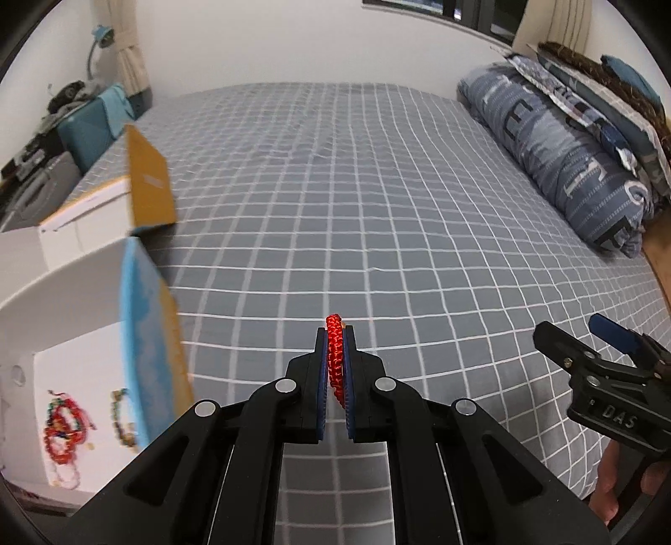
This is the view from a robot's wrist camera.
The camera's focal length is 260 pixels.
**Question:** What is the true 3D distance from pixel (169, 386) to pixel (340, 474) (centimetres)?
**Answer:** The Euclidean distance from pixel (169, 386) to pixel (340, 474) measures 17.1 cm.

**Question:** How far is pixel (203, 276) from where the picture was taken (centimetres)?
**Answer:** In camera coordinates, pixel (203, 276) has a depth of 31.1 cm.

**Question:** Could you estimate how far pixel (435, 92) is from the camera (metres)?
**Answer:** The estimated depth of pixel (435, 92) from the camera is 0.866 m.

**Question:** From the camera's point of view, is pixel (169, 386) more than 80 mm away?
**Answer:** Yes.

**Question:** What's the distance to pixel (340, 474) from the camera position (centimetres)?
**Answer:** The estimated depth of pixel (340, 474) from the camera is 18.4 cm.

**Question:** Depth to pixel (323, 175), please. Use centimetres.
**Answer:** From the viewpoint of this photo, pixel (323, 175) is 49.2 cm away.

